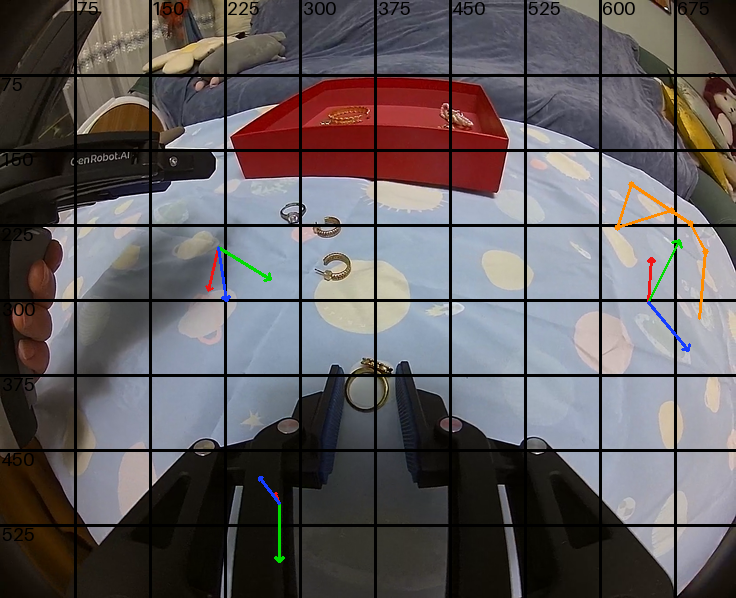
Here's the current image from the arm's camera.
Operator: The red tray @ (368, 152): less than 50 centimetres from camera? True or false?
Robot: true
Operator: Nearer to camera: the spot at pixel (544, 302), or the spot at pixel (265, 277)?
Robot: Going with the spot at pixel (544, 302).
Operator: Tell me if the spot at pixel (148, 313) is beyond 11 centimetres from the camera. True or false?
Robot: true
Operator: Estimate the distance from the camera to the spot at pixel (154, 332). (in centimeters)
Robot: That's 14.4 centimetres.
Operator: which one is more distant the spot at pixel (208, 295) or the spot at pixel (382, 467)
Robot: Looks like the spot at pixel (208, 295).
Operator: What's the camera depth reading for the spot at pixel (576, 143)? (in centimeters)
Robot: 29.1 centimetres from the camera.
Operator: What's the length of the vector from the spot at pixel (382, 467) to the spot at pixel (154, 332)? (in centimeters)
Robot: roughly 15.7 centimetres
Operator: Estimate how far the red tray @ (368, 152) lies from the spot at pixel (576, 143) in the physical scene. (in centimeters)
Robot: Roughly 34.6 centimetres.
